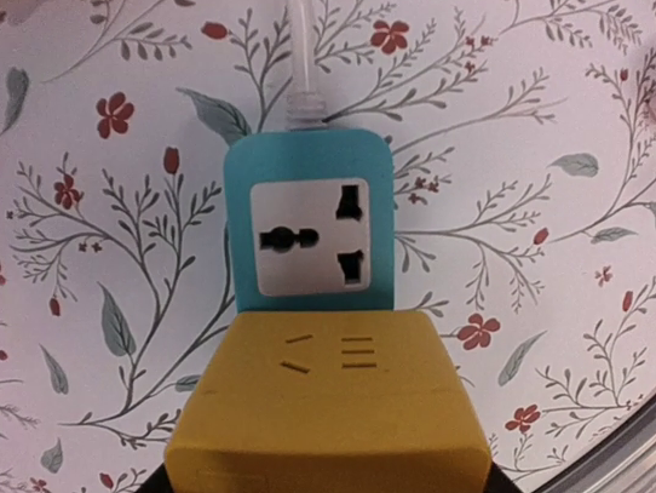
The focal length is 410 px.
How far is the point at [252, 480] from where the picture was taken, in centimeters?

From the lens, the point at [252, 480] is about 6.3 centimeters away.

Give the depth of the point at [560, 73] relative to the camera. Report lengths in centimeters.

The camera is separated from the point at [560, 73] by 14.1 centimeters.

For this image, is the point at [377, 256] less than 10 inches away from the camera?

yes

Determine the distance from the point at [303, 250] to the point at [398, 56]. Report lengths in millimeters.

A straight line from the point at [303, 250] to the point at [398, 56] would be 78 millimeters long.

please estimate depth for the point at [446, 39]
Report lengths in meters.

Looking through the camera, the point at [446, 39] is about 0.136 meters away.

